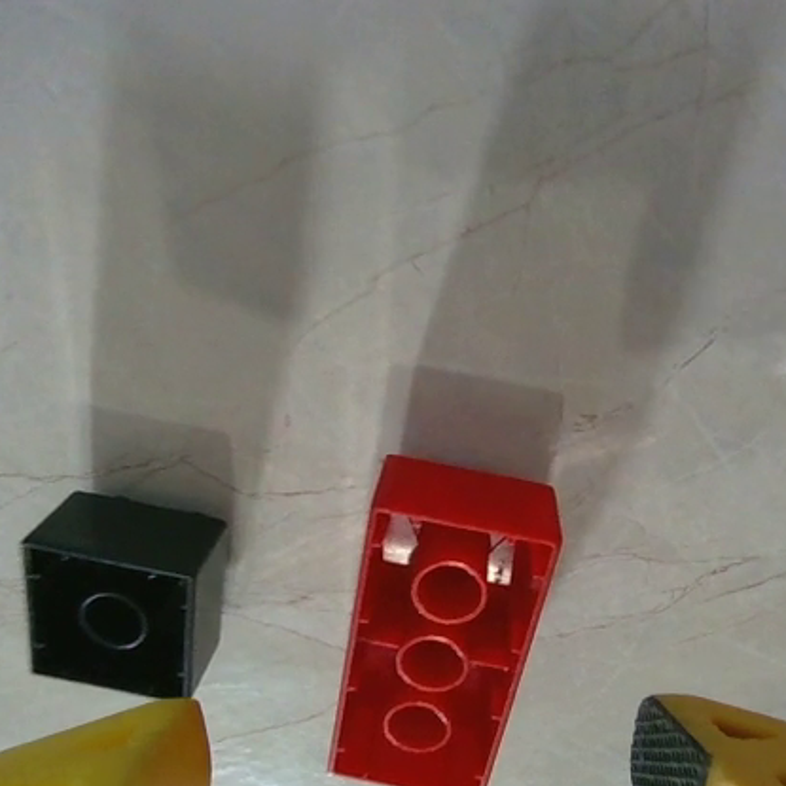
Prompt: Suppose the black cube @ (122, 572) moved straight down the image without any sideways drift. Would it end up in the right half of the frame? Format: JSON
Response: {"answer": "no"}

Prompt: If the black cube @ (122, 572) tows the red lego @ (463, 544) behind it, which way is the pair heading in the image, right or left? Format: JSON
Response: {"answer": "left"}

